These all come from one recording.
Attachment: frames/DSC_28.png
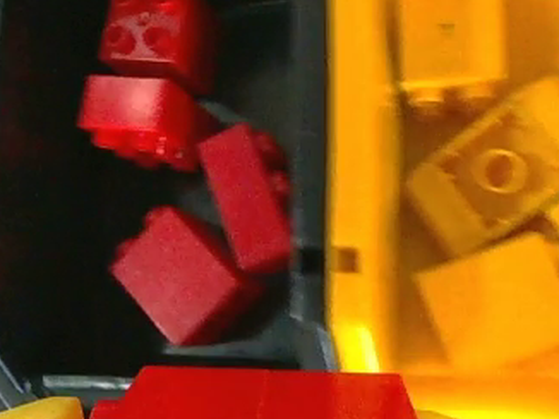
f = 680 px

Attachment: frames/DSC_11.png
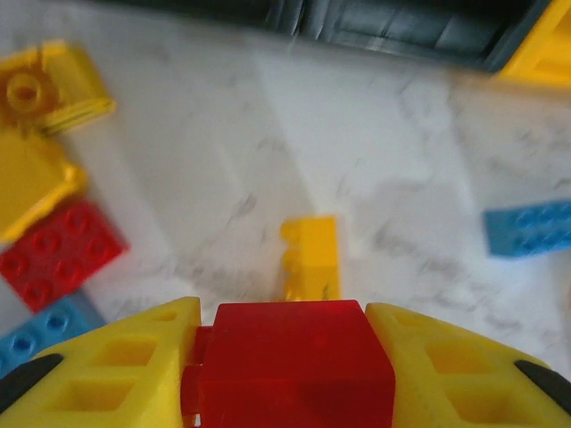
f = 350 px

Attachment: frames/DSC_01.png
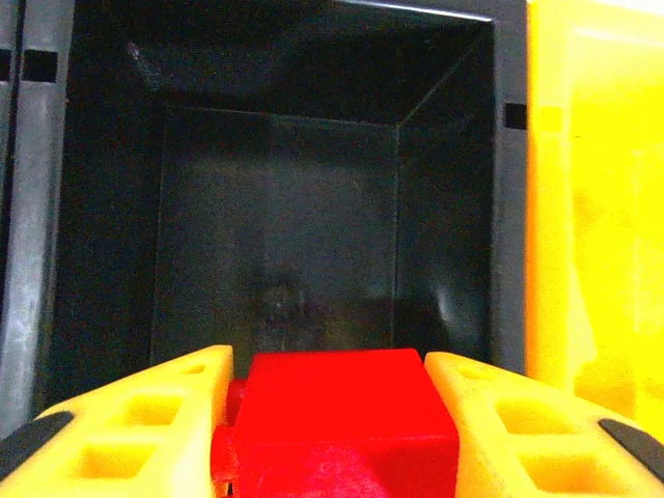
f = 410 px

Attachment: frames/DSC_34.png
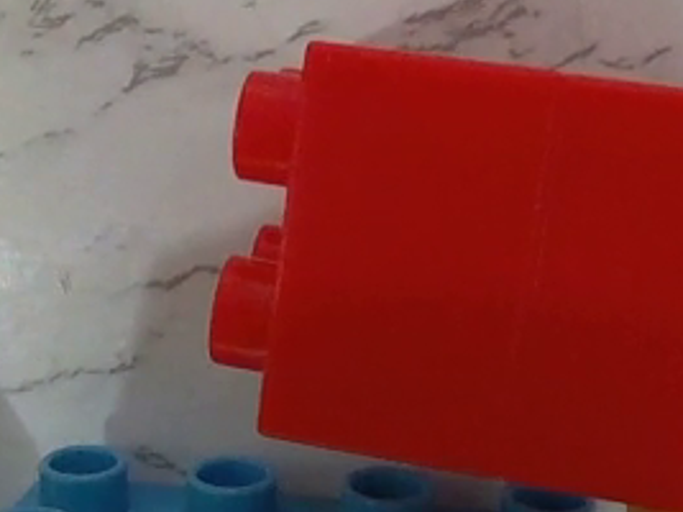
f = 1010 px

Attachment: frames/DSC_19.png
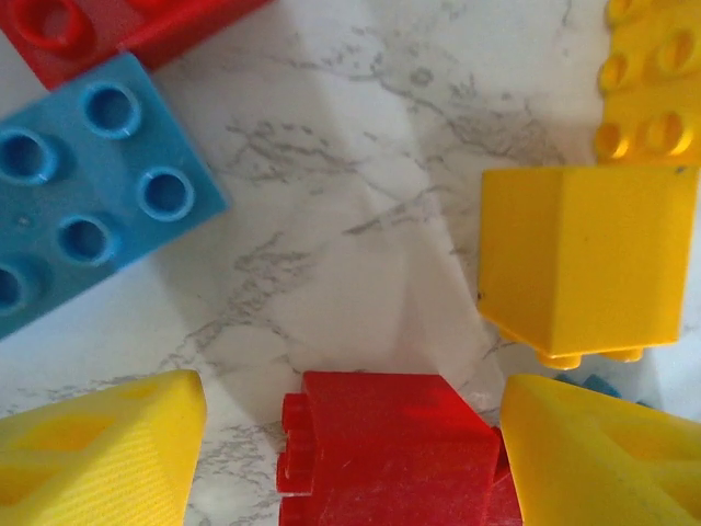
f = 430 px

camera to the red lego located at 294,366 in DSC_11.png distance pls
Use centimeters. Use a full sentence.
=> The picture puts the red lego located at 294,366 in DSC_11.png at a depth of 6.7 centimeters.
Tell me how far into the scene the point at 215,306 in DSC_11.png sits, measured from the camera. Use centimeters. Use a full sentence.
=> The range from the camera to the point at 215,306 in DSC_11.png is 19.4 centimeters.
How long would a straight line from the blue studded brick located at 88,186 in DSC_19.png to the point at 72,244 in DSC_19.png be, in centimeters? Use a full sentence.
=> Measured point to point, the blue studded brick located at 88,186 in DSC_19.png and the point at 72,244 in DSC_19.png are 1.1 centimeters apart.
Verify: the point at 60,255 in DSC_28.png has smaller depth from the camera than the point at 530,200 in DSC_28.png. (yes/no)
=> no
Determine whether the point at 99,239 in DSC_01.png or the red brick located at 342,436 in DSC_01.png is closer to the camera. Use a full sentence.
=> Of the point at 99,239 in DSC_01.png and the red brick located at 342,436 in DSC_01.png, the shallower in depth is the red brick located at 342,436 in DSC_01.png.
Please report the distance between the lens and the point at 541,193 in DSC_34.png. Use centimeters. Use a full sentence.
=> The picture puts the point at 541,193 in DSC_34.png at a depth of 7.5 centimeters.
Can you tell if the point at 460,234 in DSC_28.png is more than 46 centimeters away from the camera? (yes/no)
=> no
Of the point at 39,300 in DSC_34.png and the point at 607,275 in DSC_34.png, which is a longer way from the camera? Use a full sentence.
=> Between the point at 39,300 in DSC_34.png and the point at 607,275 in DSC_34.png, the object deeper in the scene is the point at 39,300 in DSC_34.png.
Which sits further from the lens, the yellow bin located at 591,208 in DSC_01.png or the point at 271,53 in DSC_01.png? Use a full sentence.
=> From the camera's viewpoint, the farther of the point at 271,53 in DSC_01.png and the yellow bin located at 591,208 in DSC_01.png is the yellow bin located at 591,208 in DSC_01.png.
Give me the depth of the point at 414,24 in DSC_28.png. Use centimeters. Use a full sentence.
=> The range from the camera to the point at 414,24 in DSC_28.png is 22.1 centimeters.
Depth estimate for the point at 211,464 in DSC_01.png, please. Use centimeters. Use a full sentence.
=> Seen from the camera, the point at 211,464 in DSC_01.png lies at a depth of 7.2 centimeters.
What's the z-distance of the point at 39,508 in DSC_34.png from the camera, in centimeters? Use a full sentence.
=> The depth of the point at 39,508 in DSC_34.png is 9.7 centimeters.
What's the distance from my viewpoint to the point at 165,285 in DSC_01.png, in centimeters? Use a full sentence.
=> Seen from the camera, the point at 165,285 in DSC_01.png lies at a depth of 15.9 centimeters.
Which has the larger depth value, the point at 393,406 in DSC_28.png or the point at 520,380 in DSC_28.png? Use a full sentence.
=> Of the point at 393,406 in DSC_28.png and the point at 520,380 in DSC_28.png, the more remote from the camera is the point at 520,380 in DSC_28.png.
